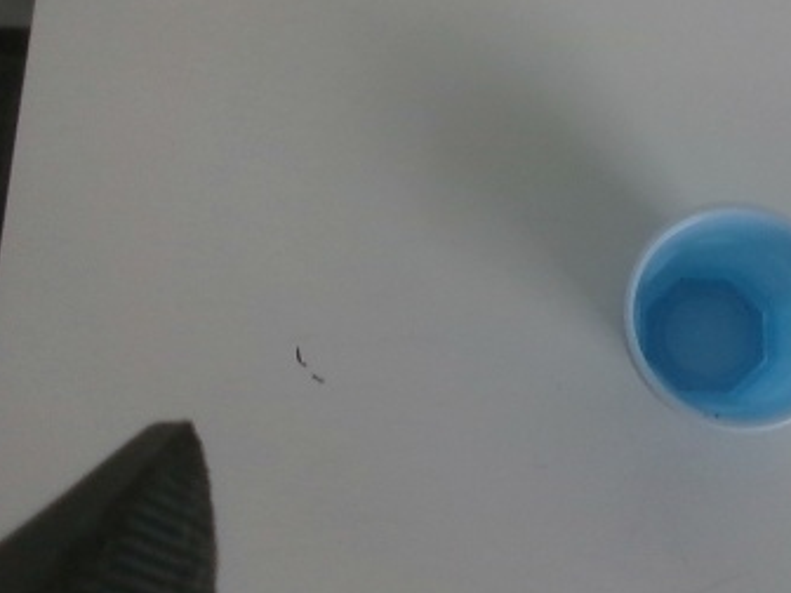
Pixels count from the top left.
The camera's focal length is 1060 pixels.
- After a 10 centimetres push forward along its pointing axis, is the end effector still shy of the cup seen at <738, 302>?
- yep
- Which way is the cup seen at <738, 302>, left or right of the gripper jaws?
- right
